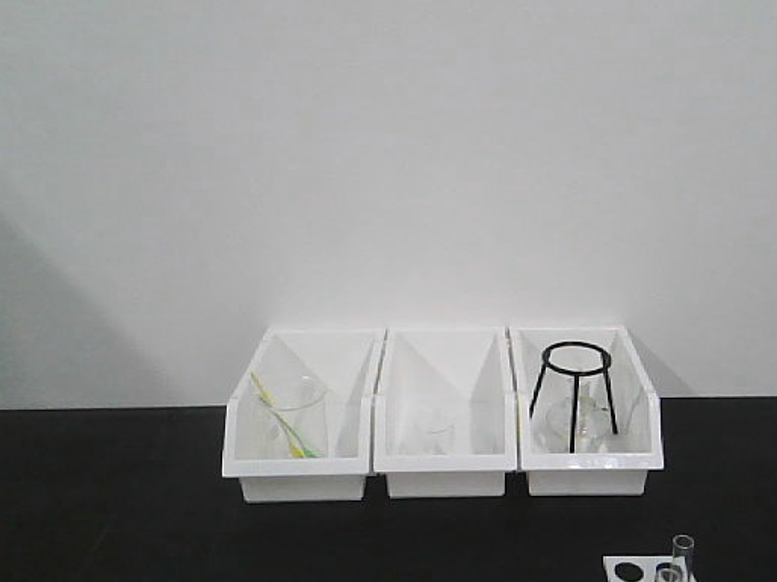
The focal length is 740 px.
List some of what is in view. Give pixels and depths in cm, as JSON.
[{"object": "yellow green stirring rod", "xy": [297, 449], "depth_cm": 90.2}, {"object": "small glass beaker", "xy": [430, 437], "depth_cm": 91.7}, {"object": "glass beaker left bin", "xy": [286, 408], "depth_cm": 98.6}]
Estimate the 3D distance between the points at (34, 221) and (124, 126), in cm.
16.8
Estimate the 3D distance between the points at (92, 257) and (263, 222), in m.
0.222
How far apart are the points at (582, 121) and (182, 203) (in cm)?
49.4
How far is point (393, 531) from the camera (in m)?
0.796
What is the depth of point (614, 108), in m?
0.872
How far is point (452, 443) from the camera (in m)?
0.920
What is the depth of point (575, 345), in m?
0.978
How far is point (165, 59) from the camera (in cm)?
83.5
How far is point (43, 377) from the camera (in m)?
0.988
